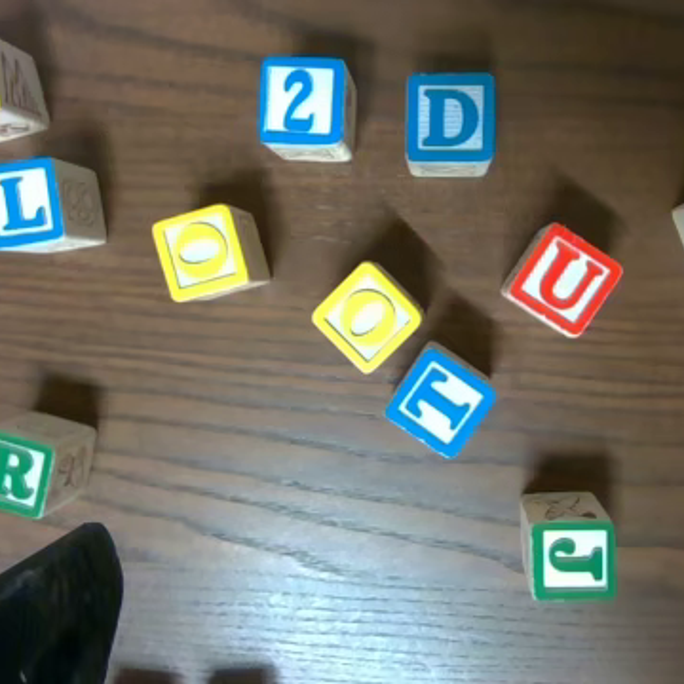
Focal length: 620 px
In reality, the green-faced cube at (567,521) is 3 cm wide.
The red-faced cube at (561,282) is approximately 3 cm in width.
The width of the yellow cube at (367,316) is 3 cm.
